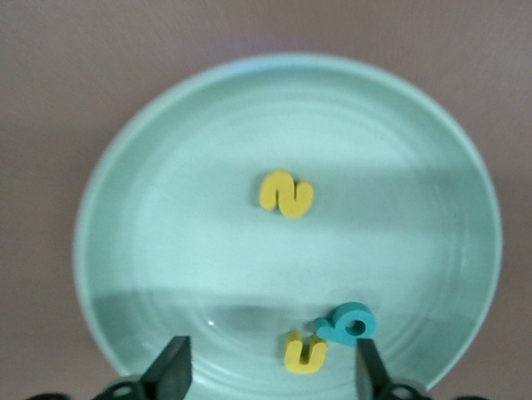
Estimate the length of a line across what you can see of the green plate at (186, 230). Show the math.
True size: about 19.4 cm
Opposite edges: (97, 343), (475, 149)
Apparent size = sqrt((475 - 97)^2 + (343 - 149)^2) = 425 px
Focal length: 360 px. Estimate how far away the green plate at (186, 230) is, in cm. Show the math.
Depth = focal length * true size / apparent size = 360 * 19.4 / 425 = 16.4 cm
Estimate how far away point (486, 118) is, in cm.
18.0
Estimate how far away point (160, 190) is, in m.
0.168
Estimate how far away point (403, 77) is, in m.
0.170
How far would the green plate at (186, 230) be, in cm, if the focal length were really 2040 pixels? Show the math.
Depth = focal length * true size / apparent size = 2040 * 19.4 / 425 = 93.1 cm
